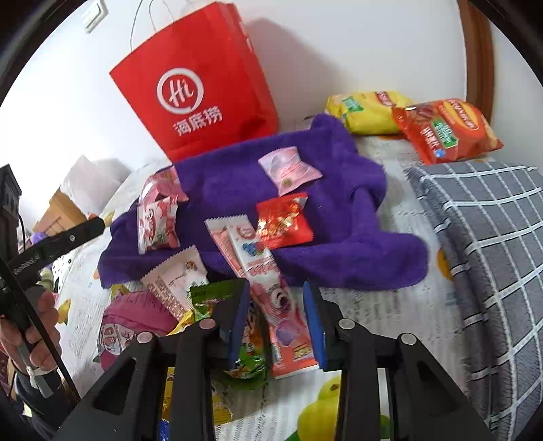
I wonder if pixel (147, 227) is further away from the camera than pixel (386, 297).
Yes
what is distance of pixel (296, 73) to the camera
It's about 0.321 metres away.
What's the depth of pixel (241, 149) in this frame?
Looks like 0.296 metres.
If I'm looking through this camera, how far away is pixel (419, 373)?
The camera is 0.047 metres from pixel (419, 373).
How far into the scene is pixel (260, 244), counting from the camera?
Depth: 0.138 metres.
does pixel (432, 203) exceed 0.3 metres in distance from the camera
No
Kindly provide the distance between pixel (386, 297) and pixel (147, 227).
Estimated: 0.282 metres.
